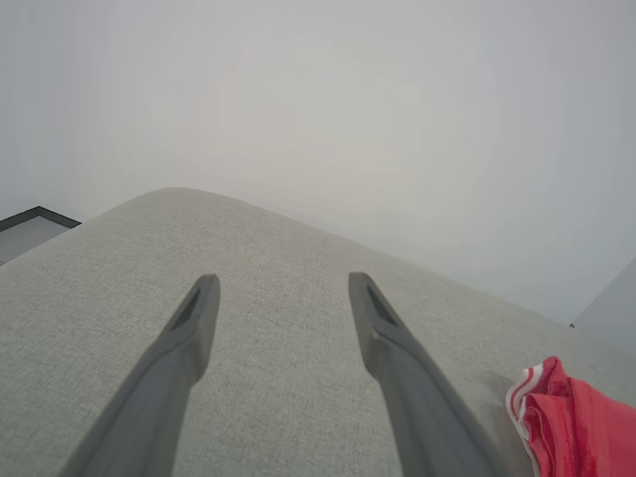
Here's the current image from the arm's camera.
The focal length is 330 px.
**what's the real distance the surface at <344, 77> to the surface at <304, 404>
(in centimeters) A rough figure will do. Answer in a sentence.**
The direct distance between the surface at <344, 77> and the surface at <304, 404> works out to 50 cm.

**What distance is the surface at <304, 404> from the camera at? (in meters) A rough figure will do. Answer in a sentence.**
Seen from the camera, the surface at <304, 404> lies at a depth of 0.22 m.

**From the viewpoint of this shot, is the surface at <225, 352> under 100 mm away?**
no

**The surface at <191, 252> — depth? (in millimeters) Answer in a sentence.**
The depth of the surface at <191, 252> is 323 mm.

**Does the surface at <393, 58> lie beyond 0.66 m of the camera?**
no

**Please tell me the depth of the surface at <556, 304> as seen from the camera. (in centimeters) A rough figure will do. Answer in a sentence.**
Measured from the camera, the surface at <556, 304> is 69 cm away.

